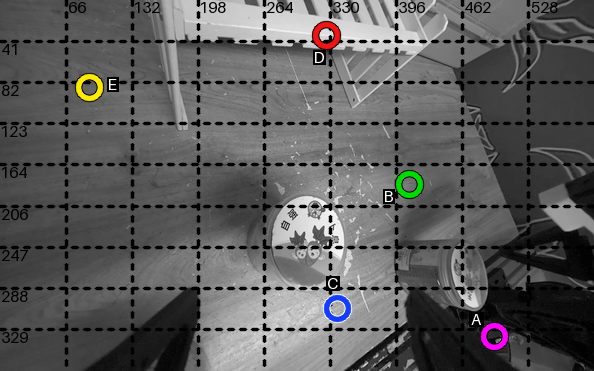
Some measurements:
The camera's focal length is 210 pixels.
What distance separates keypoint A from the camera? about 15.9 in
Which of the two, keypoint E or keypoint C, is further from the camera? keypoint C
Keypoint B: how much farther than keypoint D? about 8.4 in
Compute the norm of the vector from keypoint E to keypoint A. about 28.7 in
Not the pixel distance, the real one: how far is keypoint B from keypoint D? about 12.4 in
